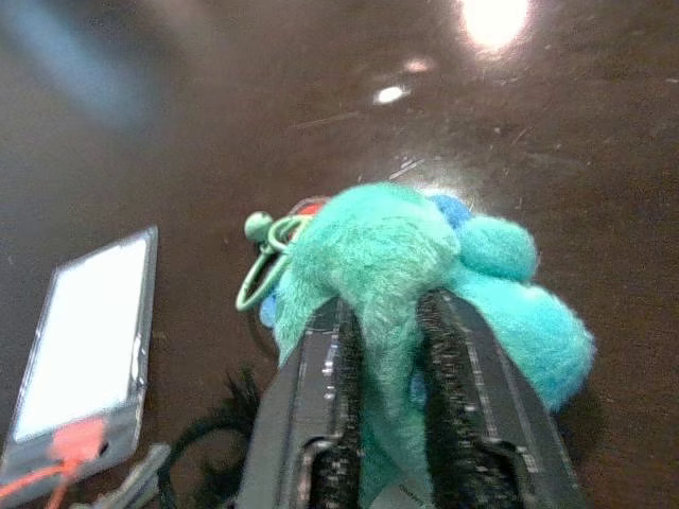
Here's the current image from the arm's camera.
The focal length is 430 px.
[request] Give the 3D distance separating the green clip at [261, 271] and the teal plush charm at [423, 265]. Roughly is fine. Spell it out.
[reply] ninety-two millimetres
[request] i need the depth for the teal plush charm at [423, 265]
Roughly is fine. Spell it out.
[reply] one hundred one millimetres
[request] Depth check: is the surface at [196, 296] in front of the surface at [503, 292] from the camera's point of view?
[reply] no
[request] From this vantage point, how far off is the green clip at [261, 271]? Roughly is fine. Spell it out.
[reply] one hundred seventy-seven millimetres
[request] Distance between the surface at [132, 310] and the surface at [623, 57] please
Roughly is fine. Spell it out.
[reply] two hundred twenty-four millimetres
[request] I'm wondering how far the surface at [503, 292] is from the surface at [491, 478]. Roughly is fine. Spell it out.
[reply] fifty-three millimetres
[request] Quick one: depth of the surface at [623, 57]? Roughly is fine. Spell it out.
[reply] one hundred sixty-two millimetres
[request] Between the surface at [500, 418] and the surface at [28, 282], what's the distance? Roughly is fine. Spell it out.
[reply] two hundred fifty millimetres
